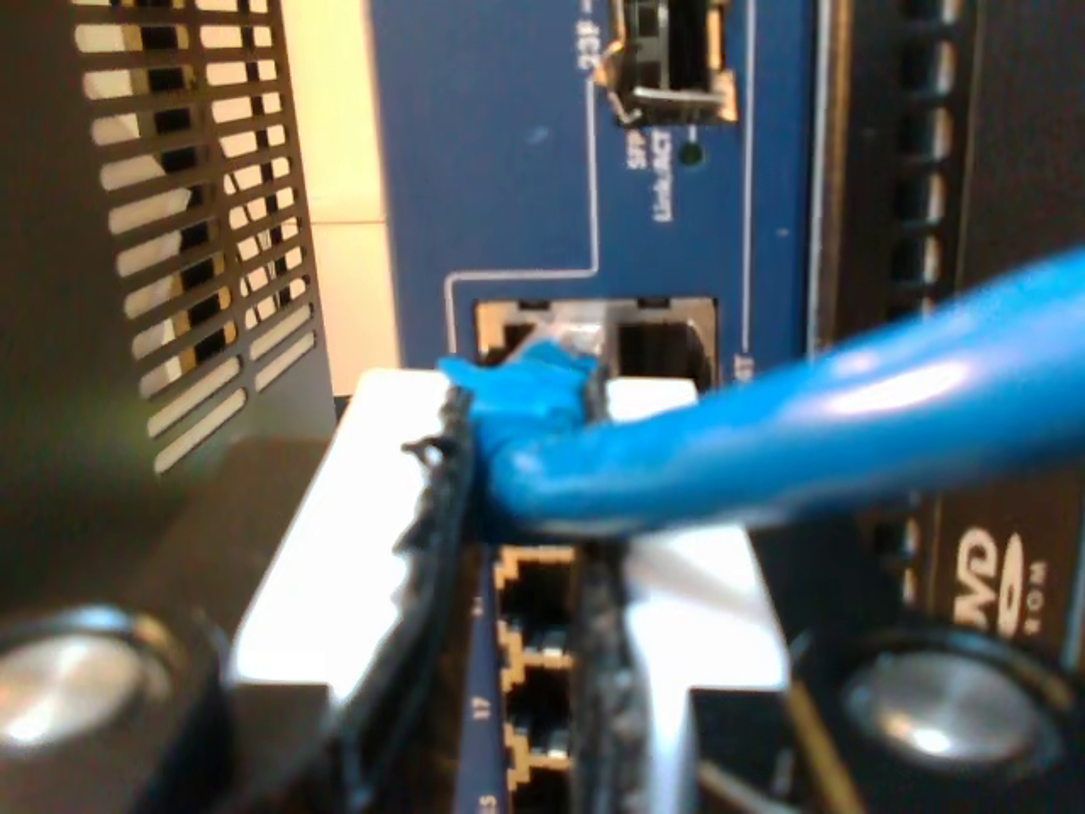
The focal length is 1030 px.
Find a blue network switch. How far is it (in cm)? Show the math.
Location: (526, 195)
Edge pixels: (387, 190), (807, 190)
Span in the image = 807 - 387 = 420 px
Actual span ≈ 4.5 cm
Depth = focal length × actual span / span in the image = 1030 × 4.5 / 420 = 11.0 cm
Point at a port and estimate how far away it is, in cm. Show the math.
Location: (665, 75)
Edge pixels: (600, 63), (726, 63)
Span in the image = 726 - 600 = 126 px
Actual span ≈ 1.3 cm
Depth = focal length × actual span / span in the image = 1030 × 1.3 / 126 = 10.6 cm
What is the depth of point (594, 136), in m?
0.108
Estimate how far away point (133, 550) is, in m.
0.358
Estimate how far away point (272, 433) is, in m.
0.480
